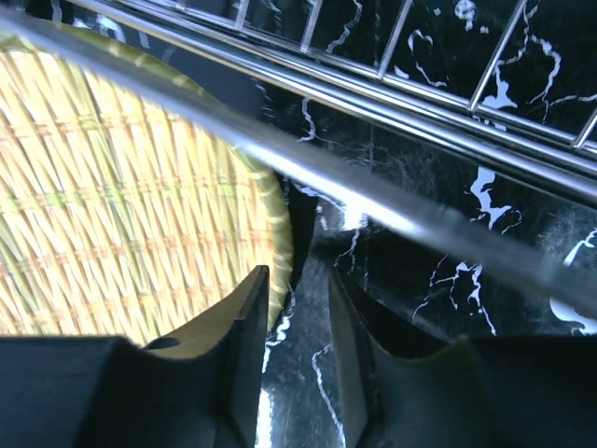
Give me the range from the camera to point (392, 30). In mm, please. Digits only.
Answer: 137
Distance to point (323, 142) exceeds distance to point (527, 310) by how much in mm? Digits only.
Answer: 27
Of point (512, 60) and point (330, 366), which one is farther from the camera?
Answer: point (330, 366)
